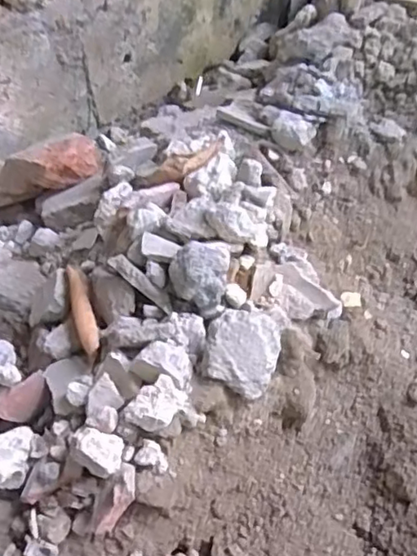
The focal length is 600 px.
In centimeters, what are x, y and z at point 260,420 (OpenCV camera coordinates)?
(4.7, 12.9, 53.1)

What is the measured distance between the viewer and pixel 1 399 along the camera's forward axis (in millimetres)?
533

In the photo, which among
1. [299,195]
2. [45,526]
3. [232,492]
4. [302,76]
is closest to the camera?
[45,526]

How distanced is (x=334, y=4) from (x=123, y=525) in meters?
0.68

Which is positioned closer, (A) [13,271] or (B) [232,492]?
(B) [232,492]

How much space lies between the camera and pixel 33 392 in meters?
0.54

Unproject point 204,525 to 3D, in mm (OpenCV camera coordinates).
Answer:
(-4, 225, 530)

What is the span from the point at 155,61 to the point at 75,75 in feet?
0.42

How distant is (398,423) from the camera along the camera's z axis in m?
0.57

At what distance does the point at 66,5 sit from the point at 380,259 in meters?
0.46

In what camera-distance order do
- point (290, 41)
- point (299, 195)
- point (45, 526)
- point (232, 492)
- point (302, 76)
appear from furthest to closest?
point (290, 41) → point (302, 76) → point (299, 195) → point (232, 492) → point (45, 526)

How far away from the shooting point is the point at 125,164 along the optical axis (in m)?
0.62

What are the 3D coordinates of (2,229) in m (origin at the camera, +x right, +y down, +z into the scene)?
(-0.235, -0.055, 0.687)

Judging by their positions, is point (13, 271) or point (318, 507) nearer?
point (318, 507)

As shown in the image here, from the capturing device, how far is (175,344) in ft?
1.63

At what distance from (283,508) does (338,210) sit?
1.005ft

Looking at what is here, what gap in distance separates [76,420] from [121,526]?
0.320 feet

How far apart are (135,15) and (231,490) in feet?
1.93

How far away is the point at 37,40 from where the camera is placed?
70.3cm

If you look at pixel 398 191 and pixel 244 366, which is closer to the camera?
pixel 244 366

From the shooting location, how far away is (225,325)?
489 millimetres

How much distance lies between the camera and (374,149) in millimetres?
638

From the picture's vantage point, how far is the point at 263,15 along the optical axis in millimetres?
931
